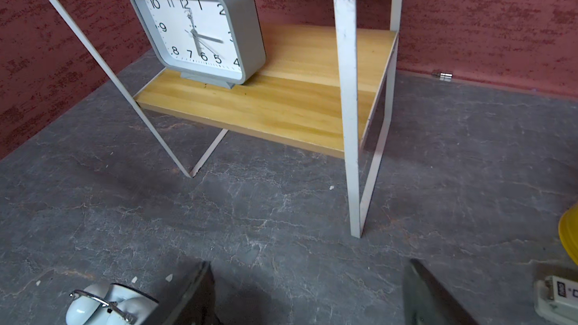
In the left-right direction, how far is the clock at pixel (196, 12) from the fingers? left: 118 millimeters
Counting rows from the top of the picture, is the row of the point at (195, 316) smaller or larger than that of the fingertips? larger
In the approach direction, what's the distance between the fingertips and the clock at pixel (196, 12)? 242 millimeters
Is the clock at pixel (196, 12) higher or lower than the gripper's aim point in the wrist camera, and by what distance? up: 61 millimeters
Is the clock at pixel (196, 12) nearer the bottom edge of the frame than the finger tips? no
